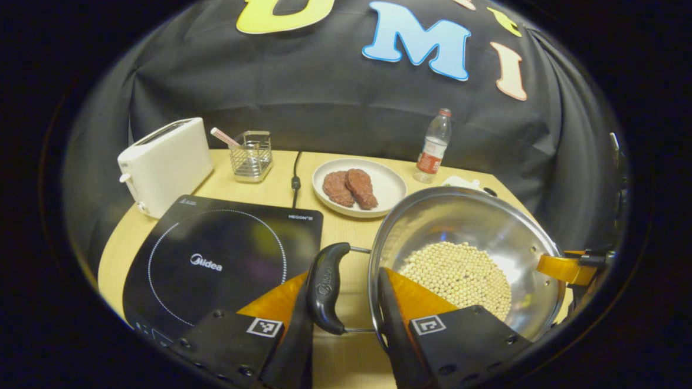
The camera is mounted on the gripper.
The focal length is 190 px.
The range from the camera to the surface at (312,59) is 38.2 cm.
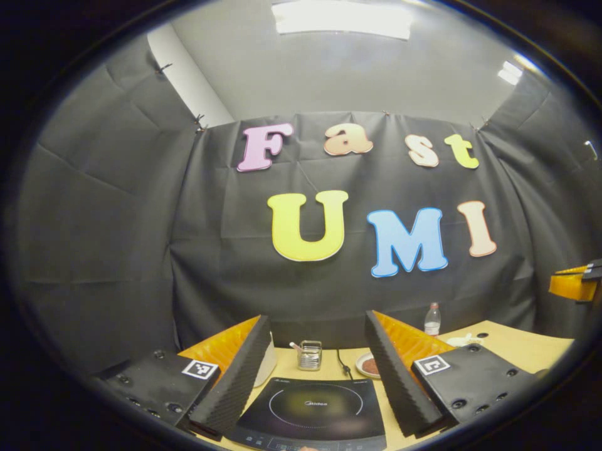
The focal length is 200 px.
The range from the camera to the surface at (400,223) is 79.9 cm.
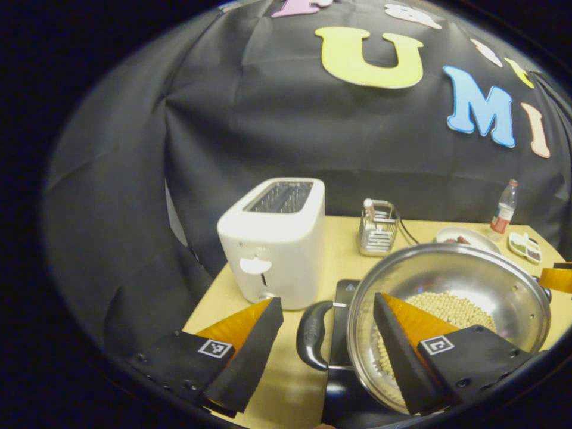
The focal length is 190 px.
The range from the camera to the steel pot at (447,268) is 19.3 cm.
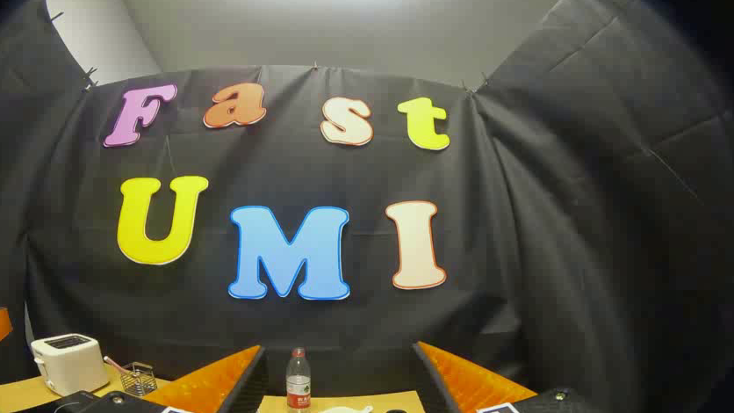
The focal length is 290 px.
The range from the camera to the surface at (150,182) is 72.7 cm.
